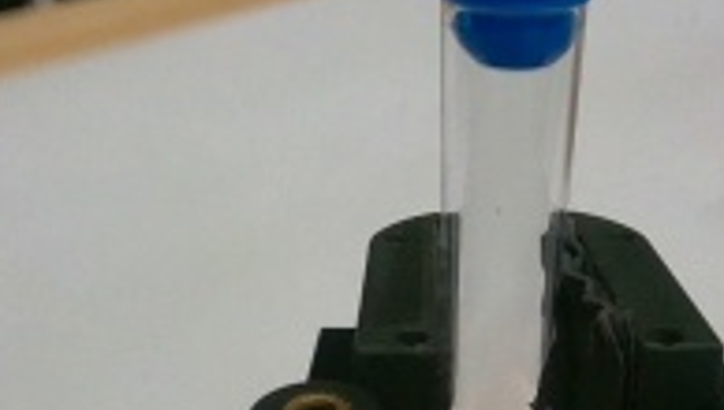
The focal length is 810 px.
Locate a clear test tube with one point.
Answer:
[498, 296]

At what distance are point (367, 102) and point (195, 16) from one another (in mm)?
142

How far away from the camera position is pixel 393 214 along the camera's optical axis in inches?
10.80

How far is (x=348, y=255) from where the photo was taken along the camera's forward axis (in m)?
0.260

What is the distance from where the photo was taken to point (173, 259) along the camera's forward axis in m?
0.263

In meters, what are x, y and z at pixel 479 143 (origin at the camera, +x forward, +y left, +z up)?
(0.072, -0.011, 0.005)

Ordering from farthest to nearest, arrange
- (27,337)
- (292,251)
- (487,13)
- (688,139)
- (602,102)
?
(602,102)
(688,139)
(292,251)
(27,337)
(487,13)

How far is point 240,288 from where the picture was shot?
9.86 inches

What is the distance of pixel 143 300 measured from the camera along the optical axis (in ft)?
0.816

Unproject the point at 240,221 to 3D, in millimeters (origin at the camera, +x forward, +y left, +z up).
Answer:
(275, 40, -6)

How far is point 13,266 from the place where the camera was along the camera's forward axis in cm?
26.3

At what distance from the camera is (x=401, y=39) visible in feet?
1.194

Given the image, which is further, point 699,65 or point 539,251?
point 699,65

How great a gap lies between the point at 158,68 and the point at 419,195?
0.138 m

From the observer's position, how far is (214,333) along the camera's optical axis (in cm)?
23.7

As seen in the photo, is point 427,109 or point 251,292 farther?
point 427,109

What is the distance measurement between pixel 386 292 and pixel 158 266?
0.186 meters

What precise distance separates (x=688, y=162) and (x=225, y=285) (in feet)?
0.558
